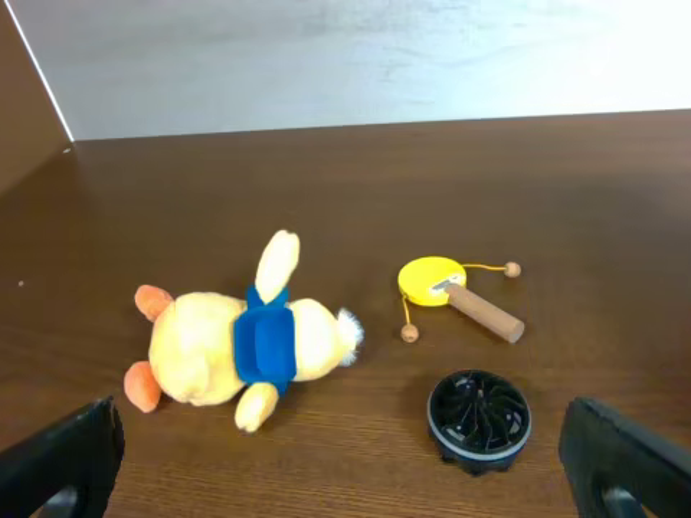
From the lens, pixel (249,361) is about twenty-six centimetres away.
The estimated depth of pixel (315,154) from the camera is fifty-seven centimetres.
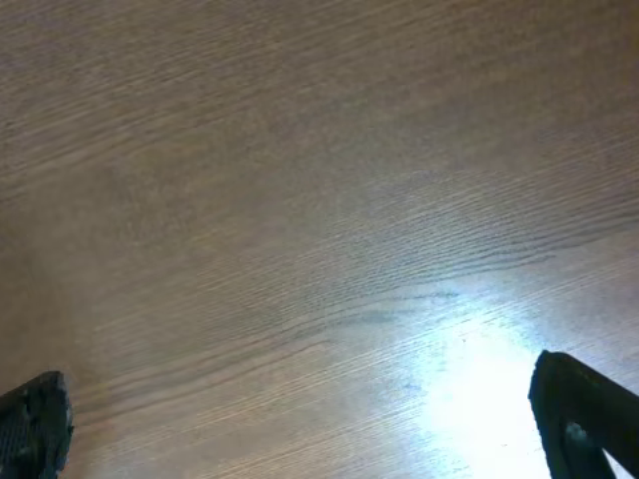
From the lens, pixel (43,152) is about twenty-five centimetres away.
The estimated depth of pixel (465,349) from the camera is thirty-three centimetres.
